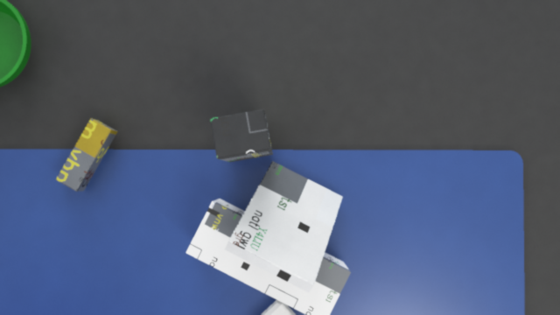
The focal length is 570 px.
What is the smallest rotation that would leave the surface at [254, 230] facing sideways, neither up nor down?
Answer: About 38 degrees
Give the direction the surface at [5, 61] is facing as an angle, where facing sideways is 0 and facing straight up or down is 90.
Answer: About 90 degrees
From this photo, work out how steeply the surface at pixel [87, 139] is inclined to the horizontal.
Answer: About 0 degrees
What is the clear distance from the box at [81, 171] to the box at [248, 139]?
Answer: About 8.1 cm
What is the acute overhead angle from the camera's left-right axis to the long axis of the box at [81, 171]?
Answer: About 61 degrees
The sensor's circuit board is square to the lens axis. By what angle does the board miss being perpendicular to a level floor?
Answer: About 88 degrees
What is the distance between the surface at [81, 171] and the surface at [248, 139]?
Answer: About 14.7 cm
